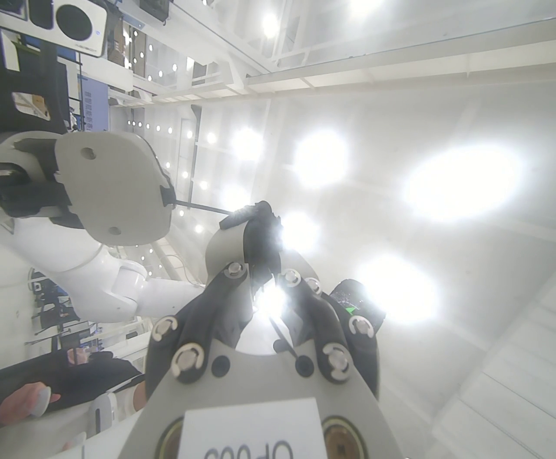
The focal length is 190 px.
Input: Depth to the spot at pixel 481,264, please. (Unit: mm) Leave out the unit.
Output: 3617
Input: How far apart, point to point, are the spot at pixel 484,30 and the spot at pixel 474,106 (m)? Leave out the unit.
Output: 1.026
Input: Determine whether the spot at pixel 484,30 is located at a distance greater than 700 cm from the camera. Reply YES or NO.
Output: NO
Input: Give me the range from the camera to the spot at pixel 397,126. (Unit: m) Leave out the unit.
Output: 3.933
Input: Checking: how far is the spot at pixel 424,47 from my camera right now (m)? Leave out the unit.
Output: 3.327
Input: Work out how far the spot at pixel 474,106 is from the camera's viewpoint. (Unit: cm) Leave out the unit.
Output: 337.7
